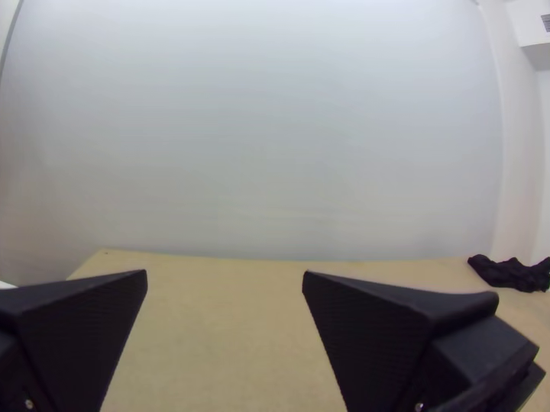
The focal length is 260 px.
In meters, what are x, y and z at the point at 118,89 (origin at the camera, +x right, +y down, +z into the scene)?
(-0.326, -0.259, 0.456)

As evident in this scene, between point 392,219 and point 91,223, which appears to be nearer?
point 91,223

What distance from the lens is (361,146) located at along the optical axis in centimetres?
62.8

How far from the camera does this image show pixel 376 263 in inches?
21.42

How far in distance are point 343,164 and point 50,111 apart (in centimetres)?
71.8

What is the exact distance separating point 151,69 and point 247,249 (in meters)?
0.463

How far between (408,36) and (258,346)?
2.803ft

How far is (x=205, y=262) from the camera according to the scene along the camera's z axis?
1.421 feet

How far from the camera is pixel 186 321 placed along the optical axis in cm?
26.9

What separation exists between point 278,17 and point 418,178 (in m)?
0.572

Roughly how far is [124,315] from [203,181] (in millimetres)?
491

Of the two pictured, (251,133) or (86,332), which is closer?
(86,332)

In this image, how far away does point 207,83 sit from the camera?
1.655ft

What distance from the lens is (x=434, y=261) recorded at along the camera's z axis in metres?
0.596

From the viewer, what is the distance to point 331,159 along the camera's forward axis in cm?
61.3

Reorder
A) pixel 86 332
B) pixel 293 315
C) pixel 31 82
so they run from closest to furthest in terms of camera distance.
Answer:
1. pixel 86 332
2. pixel 293 315
3. pixel 31 82

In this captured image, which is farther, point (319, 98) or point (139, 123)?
point (319, 98)

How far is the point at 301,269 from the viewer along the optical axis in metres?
0.464

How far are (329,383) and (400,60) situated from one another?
76.4 cm

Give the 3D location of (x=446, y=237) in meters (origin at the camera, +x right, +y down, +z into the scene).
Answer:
(0.622, 0.105, 0.794)

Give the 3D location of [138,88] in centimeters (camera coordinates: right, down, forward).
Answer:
(-28.0, -25.8, 46.8)

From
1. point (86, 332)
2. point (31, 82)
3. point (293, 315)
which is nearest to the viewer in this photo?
point (86, 332)

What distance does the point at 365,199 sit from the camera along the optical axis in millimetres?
662
